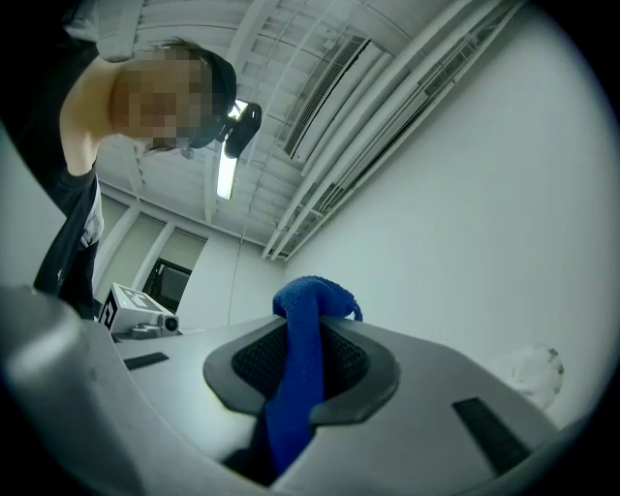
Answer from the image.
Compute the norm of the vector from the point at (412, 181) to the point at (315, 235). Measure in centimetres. Around 139.6 centimeters.
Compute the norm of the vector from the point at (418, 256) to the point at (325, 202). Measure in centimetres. Around 127.1 centimeters.
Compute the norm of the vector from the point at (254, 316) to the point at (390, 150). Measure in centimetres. Around 276.8 centimeters.
